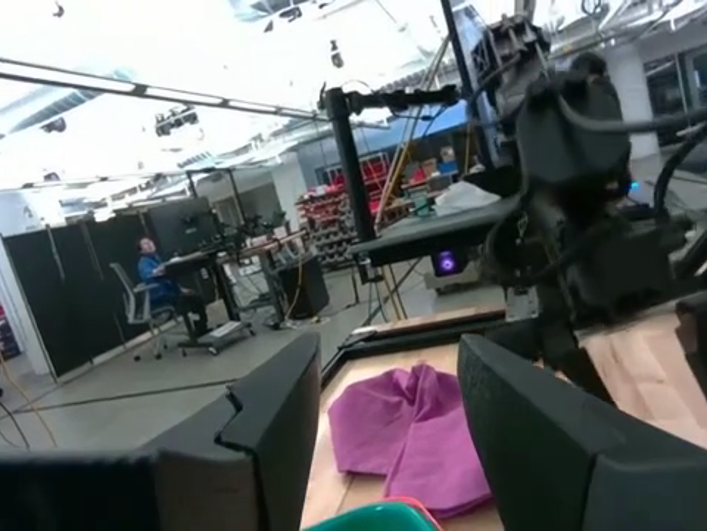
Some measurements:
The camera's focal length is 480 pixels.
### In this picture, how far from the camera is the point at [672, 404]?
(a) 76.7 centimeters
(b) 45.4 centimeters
(b)

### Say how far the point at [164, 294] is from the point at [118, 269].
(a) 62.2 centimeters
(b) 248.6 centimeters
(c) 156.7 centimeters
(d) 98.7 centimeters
(a)

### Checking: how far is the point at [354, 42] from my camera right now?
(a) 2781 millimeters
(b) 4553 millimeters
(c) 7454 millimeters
(b)

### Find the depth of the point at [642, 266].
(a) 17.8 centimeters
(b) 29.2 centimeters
(b)

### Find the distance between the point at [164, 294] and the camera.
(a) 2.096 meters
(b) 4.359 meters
(b)

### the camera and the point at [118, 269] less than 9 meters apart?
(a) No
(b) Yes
(b)

